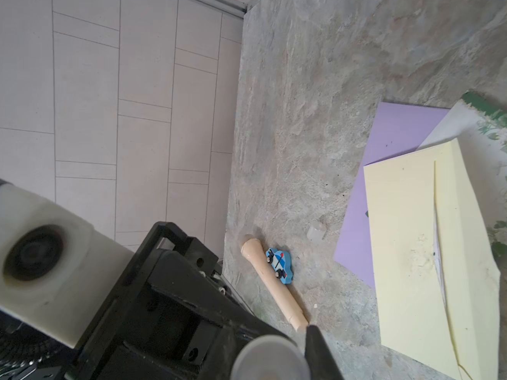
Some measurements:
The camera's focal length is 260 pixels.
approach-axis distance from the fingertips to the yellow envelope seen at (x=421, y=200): 18.7 cm
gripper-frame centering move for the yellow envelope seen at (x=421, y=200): Right: 17.6 cm, down: 4.5 cm
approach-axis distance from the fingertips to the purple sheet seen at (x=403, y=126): 24.8 cm
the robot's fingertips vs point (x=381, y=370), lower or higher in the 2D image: Higher
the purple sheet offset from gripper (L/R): Right: 17.2 cm
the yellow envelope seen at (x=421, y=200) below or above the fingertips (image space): Above
